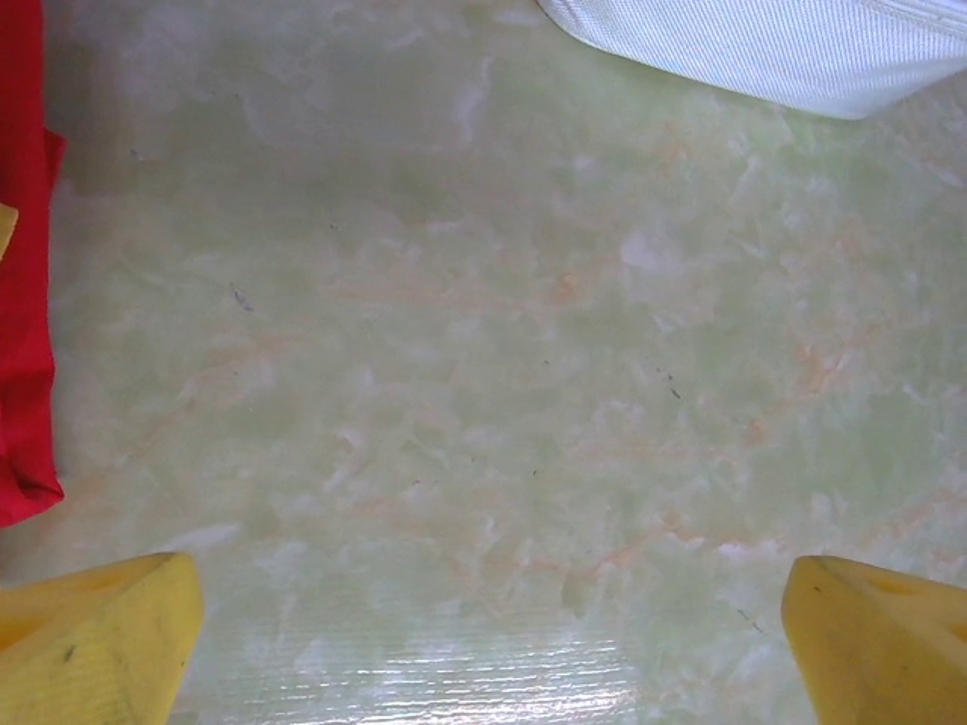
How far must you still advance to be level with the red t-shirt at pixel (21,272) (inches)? 3.6 inches.
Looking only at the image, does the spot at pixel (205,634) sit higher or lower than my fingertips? Lower.
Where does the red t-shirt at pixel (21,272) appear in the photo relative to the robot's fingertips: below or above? Above.
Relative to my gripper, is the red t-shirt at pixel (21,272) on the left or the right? Left.
